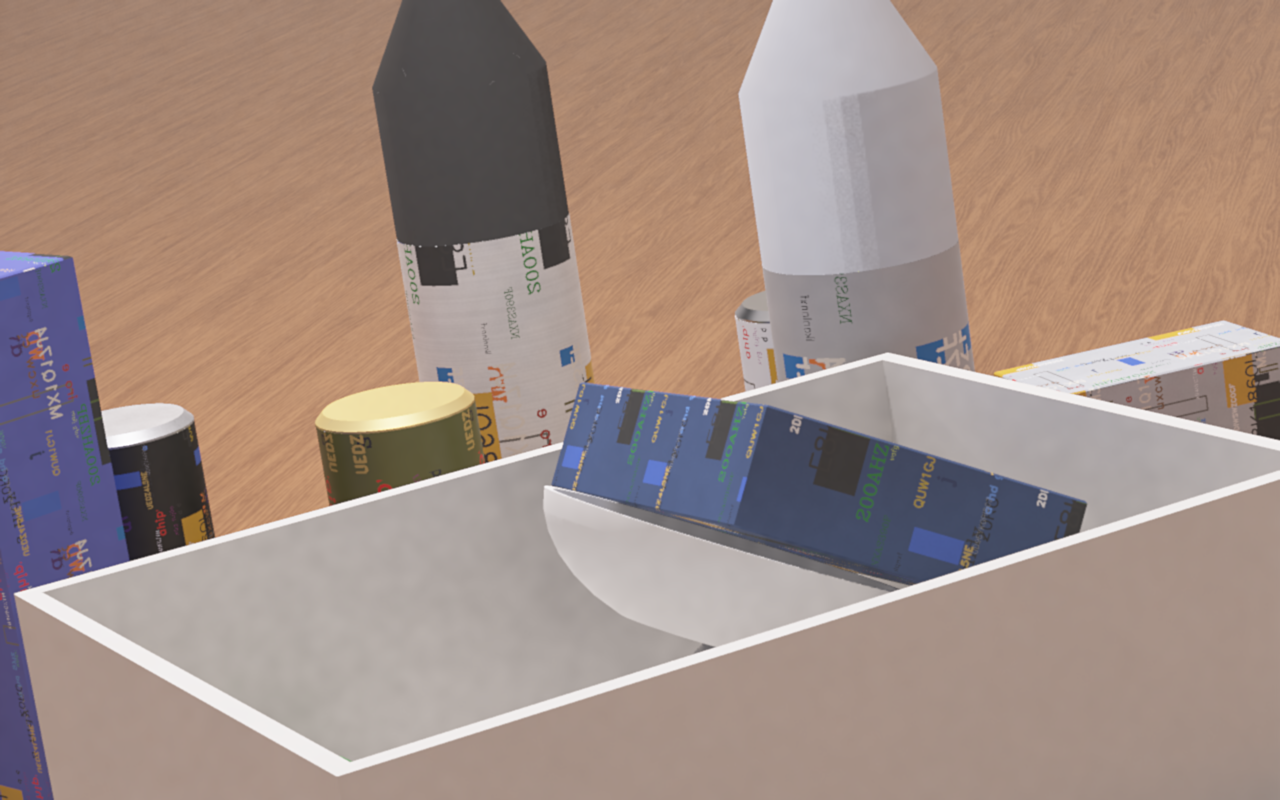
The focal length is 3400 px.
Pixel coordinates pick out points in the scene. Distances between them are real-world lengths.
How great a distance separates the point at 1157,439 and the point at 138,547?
485 mm

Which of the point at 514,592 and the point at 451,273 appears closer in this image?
the point at 514,592

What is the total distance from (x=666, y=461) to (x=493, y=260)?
451 millimetres

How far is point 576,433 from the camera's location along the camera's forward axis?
134.3 centimetres

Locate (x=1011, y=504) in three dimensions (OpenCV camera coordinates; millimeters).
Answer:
(131, 37, 1195)

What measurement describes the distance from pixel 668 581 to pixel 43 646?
25.7cm

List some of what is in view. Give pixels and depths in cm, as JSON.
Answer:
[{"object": "bowl", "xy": [692, 572], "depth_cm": 116.3}]

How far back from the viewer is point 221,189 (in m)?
2.960

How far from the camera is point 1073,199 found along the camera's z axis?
236.7 cm

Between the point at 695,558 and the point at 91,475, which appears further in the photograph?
the point at 91,475

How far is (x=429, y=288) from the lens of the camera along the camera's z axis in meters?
1.687

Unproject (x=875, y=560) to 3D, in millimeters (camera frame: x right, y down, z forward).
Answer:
(82, 56, 1179)

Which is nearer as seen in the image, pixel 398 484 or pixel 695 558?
pixel 695 558

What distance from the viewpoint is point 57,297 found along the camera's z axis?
4.504ft

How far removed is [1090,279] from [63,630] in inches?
39.67

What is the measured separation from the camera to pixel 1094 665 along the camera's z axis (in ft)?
3.828

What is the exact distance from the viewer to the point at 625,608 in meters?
1.198

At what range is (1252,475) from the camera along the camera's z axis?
1249mm
